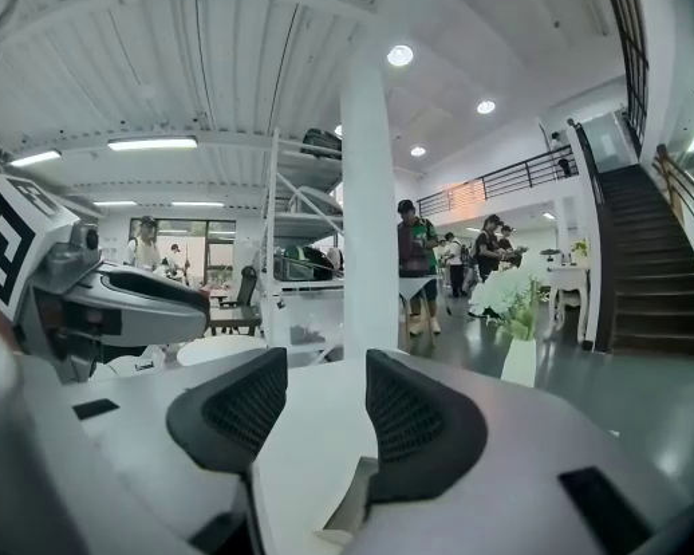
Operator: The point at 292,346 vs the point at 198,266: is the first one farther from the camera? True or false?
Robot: False.
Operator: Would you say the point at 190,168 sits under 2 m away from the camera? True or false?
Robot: False.
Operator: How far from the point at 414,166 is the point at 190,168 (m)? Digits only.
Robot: 6.90
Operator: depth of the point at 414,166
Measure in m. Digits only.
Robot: 6.59
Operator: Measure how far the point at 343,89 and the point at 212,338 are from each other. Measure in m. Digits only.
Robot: 1.96
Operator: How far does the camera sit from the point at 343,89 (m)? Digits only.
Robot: 1.11
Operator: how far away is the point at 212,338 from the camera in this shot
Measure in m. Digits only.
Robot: 1.12
